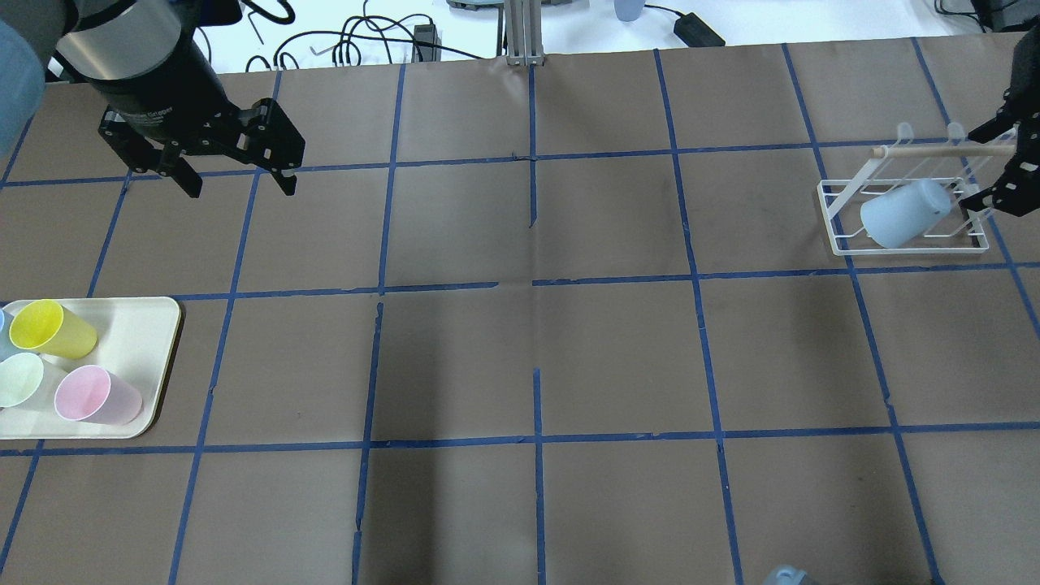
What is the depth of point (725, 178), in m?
0.94
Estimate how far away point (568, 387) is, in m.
0.81
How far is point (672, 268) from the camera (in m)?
0.88
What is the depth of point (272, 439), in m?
0.80
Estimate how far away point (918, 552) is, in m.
0.70
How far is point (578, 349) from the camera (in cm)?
83.4
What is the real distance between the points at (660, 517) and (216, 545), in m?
0.58
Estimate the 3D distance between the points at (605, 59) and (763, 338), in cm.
59.1
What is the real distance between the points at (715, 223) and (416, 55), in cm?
69.1
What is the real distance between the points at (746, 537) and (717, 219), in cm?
46.9
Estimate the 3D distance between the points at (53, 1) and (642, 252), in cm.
75.0
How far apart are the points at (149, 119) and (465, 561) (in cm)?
59.7
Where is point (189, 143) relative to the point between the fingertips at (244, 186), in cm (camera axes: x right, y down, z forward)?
-0.8, -2.1, -7.6
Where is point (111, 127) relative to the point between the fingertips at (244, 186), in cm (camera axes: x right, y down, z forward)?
-5.9, -2.9, -9.5
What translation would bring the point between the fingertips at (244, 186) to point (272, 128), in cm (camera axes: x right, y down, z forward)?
6.7, -3.0, -9.0
